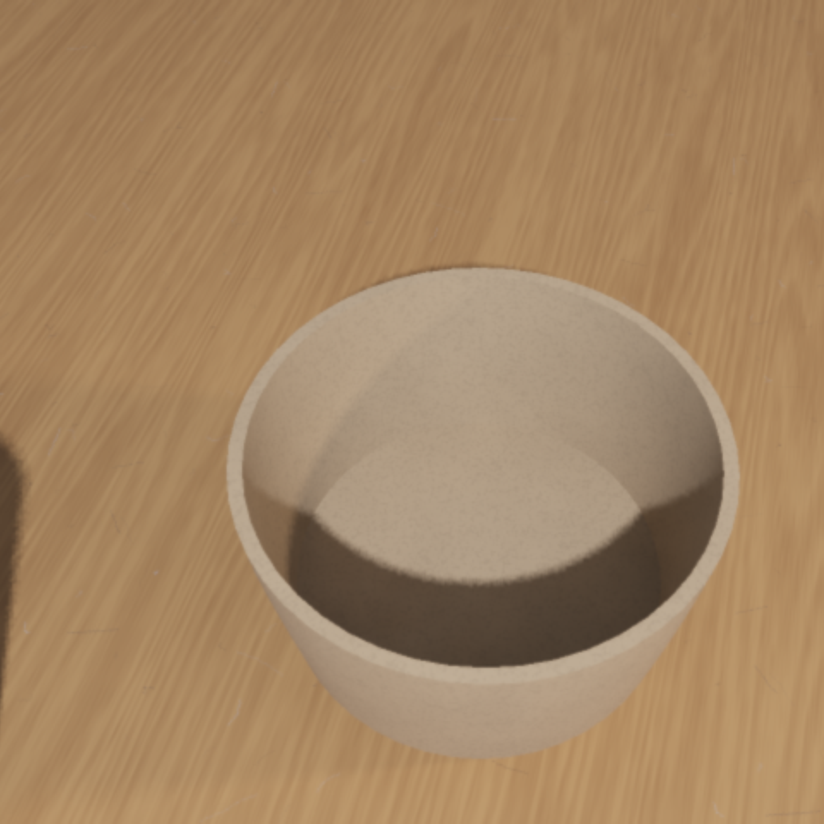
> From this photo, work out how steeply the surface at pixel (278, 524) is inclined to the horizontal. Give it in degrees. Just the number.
83
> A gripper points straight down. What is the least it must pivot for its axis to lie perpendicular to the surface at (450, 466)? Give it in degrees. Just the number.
0
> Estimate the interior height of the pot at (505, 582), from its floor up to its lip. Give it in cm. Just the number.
6.6
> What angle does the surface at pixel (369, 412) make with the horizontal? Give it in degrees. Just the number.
82
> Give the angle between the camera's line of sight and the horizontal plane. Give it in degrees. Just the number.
52
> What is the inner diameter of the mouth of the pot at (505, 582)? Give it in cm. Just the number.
13.4
